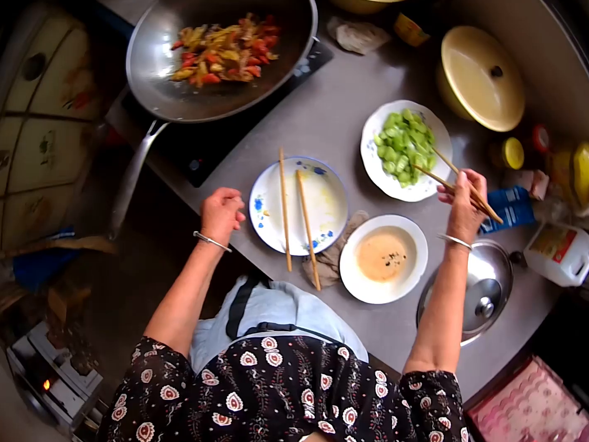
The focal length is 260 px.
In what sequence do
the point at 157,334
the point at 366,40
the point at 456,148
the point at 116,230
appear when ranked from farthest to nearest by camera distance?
the point at 456,148 → the point at 366,40 → the point at 116,230 → the point at 157,334

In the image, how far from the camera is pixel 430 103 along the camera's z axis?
20.45 inches

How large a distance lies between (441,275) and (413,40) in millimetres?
463

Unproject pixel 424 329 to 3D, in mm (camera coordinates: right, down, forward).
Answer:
(196, 164, 329)

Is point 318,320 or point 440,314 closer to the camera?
point 440,314

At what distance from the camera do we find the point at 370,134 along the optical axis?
0.454m

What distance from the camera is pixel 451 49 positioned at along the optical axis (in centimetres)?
33.7

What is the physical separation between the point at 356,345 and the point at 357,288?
13.1 cm

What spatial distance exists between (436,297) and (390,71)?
19.74 inches

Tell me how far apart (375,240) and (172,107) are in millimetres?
465

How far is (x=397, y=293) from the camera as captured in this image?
0.516m

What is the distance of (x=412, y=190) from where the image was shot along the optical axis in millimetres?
478

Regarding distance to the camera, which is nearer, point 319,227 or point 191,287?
point 191,287

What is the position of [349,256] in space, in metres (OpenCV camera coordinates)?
(0.110, 0.071, 0.505)

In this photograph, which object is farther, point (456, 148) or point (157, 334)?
point (456, 148)

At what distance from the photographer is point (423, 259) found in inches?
19.93

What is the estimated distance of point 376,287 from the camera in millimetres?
515

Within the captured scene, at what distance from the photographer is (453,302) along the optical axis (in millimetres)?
311

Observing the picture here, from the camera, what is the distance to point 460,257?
1.030ft

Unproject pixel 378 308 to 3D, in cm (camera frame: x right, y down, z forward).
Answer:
(19.0, 20.0, 54.1)

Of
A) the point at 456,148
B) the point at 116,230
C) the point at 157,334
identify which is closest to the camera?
the point at 157,334

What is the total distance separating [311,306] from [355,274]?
138 millimetres

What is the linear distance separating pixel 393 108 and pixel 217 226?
1.271ft
